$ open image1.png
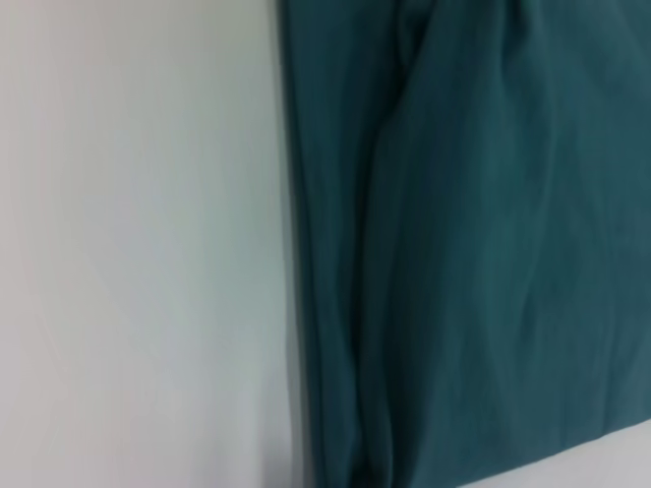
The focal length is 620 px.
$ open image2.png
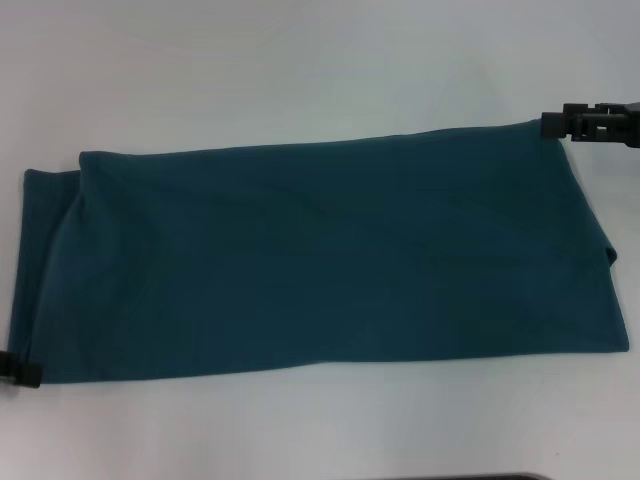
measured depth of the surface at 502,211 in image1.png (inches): 9.5
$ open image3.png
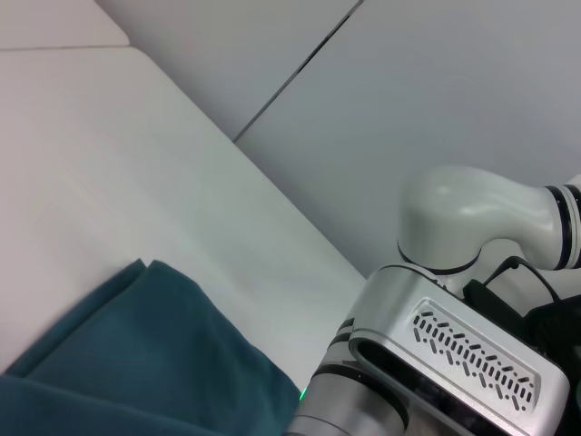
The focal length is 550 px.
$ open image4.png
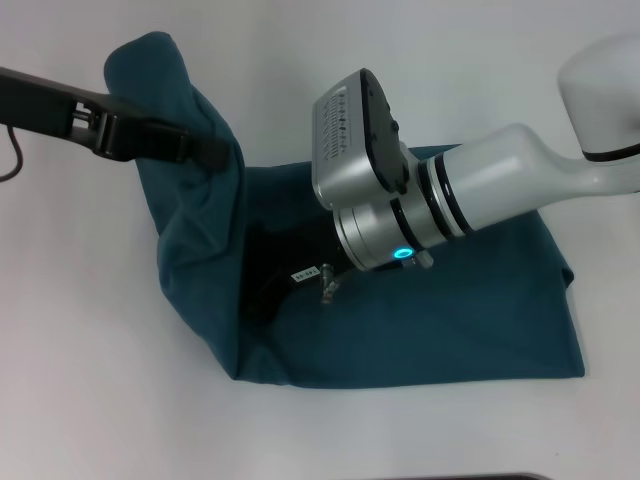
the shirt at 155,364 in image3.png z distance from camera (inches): 16.2
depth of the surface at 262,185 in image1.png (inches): 7.3
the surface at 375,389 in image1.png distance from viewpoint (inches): 8.6
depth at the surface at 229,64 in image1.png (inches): 7.1
